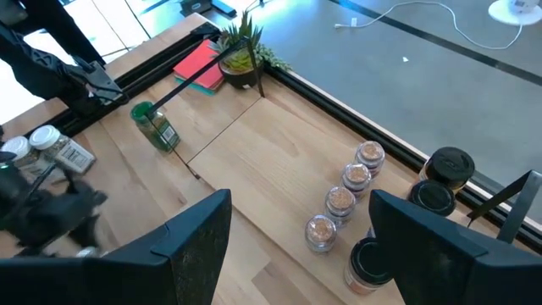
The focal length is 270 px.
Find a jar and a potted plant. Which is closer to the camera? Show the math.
Jar: at (59, 147), depth ≈ 49.6 cm
Potted plant: at (235, 67), depth ≈ 57.3 cm
Compare the depths: 49.6 < 57.3
Closer: jar
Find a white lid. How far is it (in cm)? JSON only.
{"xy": [46, 135], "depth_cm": 48.5}
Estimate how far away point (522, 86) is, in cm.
150.2
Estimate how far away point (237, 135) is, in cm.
50.4
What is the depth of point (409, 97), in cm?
156.9
